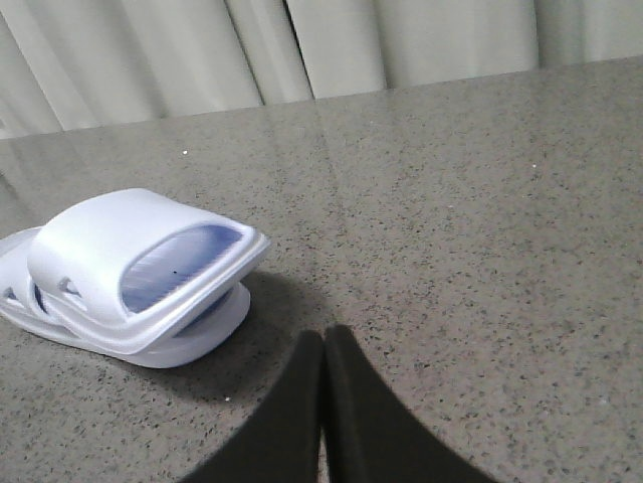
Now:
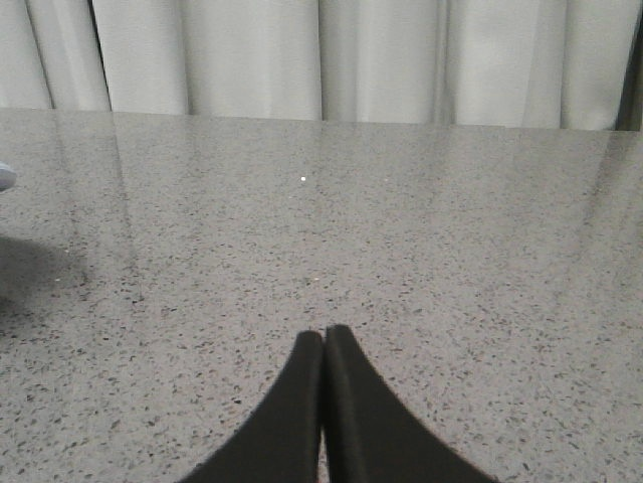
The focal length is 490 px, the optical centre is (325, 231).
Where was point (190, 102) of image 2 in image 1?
[387, 74]
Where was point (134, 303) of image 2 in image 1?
[386, 354]
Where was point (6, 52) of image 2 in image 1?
[219, 61]
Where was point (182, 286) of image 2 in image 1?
[428, 332]
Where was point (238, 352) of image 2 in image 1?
[508, 430]
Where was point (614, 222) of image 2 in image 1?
out of view
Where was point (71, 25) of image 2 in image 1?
[270, 23]
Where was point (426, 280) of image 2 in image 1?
out of view
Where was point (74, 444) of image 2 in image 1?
out of view
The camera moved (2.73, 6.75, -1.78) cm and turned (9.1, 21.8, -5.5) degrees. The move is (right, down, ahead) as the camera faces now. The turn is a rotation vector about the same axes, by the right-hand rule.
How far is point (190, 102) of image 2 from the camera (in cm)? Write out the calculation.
Same point in image 1: (387, 74)
Lens distortion: small
With the camera's turn undone = (387, 74) rotated by (-9.1, -21.8, 5.5) degrees = (210, 152)
Disparity in y = 152 - 102 = 50 px
Pixels from centre = 152 - 231 = -79 px
Depth = (focal length · move down - pixels from centre · move ahead) / disparity = (490 · 6.75 - (-79) · (-1.78)) / 50 = (3307.5 - 140.62) / 50 = 3166.88 / 50 = 63.3 cm
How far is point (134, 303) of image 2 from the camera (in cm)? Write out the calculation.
Same point in image 1: (386, 354)
Lens distortion: small
With the camera's turn undone = (386, 354) rotated by (-9.1, -21.8, 5.5) degrees = (177, 444)
Disparity in y = 444 - 303 = 141 px
Pixels from centre = 444 - 231 = 213 px
Depth = (focal length · move down - pixels from centre · move ahead) / disparity = (490 · 6.75 - 213 · (-1.78)) / 141 = (3307.5 - (-379.14)) / 141 = 3686.64 / 141 = 26.1 cm
